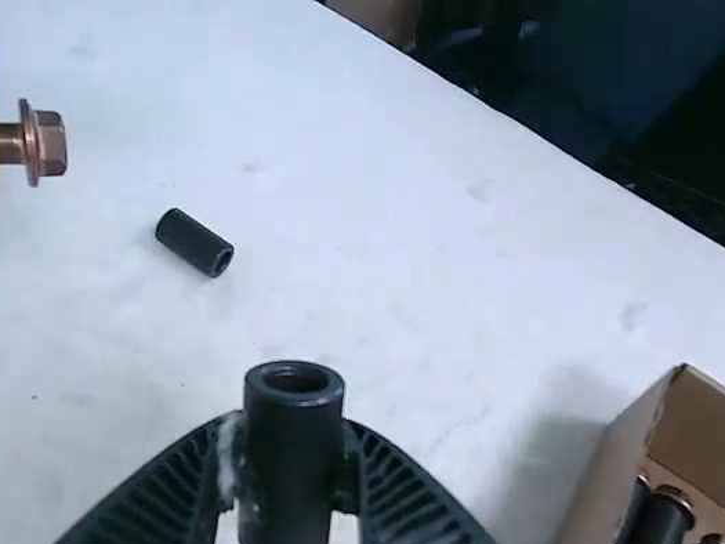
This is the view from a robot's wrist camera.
Zoomed in at the top of this image and scrolling down, which of the black sleeve at <293, 463> or the loose sleeve at <196, 240> comes into view first?
[A] the black sleeve
[B] the loose sleeve
B
If this scene were split into depth-ordered layers for compositing, would the layer for the loose sleeve at <196, 240> sit above the layer for the black sleeve at <293, 463>?
[A] no
[B] yes
A
If the camera moved only as far as the black sleeve at <293, 463> is away, would it still fall short of the loose sleeve at <196, 240>?
[A] no
[B] yes
B
